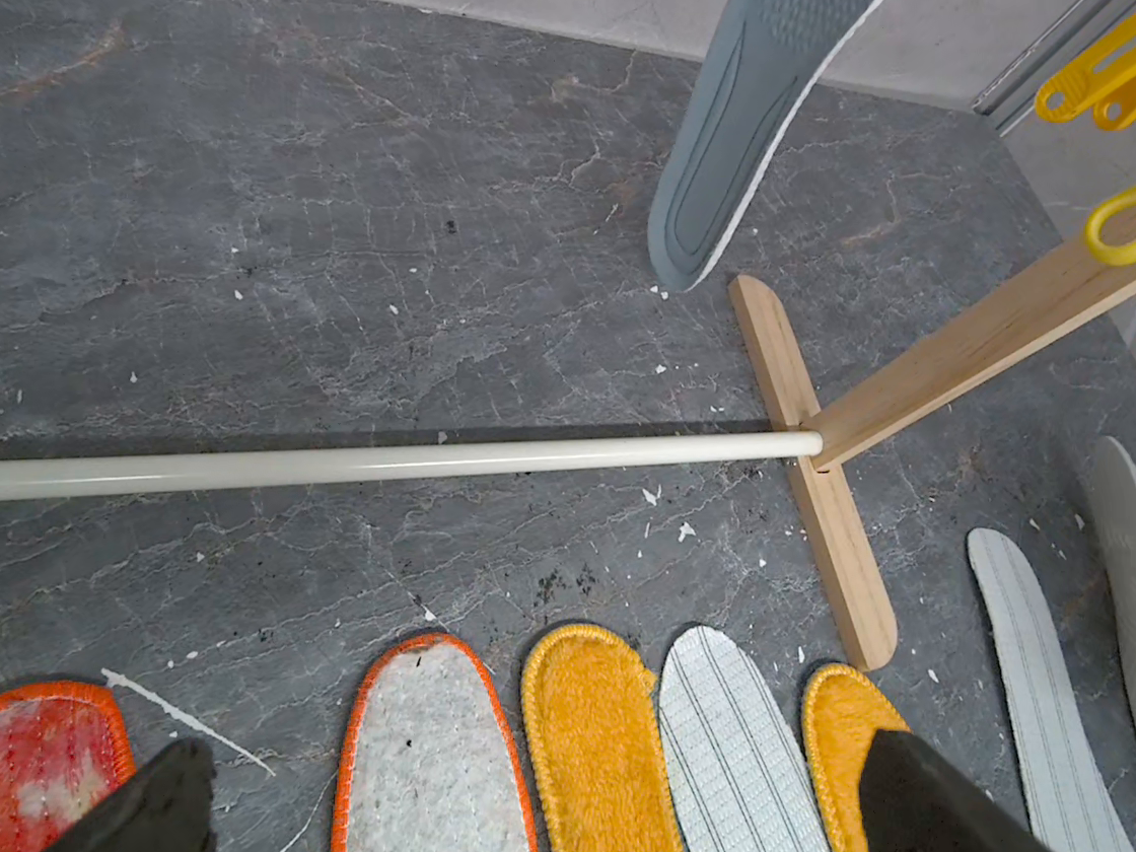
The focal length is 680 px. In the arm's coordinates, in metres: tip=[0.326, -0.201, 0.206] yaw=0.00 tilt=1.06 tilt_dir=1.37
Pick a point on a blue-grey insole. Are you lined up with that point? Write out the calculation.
Blue-grey insole: at (785, 31)
Going straight down, the gripper lands at: (372, 829)
Offset right in the picture ≈ 0.116 m
Offset up in the picture ≈ 0.269 m
Picture right, in the arm's axes = (cos(yaw), sin(yaw)) = (cos(0.00), sin(0.00)) = (1.000, 0.000)
Picture up, in the arm's axes = (-sin(yaw), cos(yaw)) = (0.000, 1.000)
Move = offset right · picture right + offset up · picture up = 0.116 · (1.000, 0.000) + 0.269 · (0.000, 1.000) = (0.116, 0.269) m
Goal = tip + move = (0.326, -0.201) + (0.116, 0.269) = (0.442, 0.068) m
Distance to move = √(0.116² + 0.269²) = 0.293 m
Lined up (within 0.02 m)? 0.293 ≥ 0.02, so no
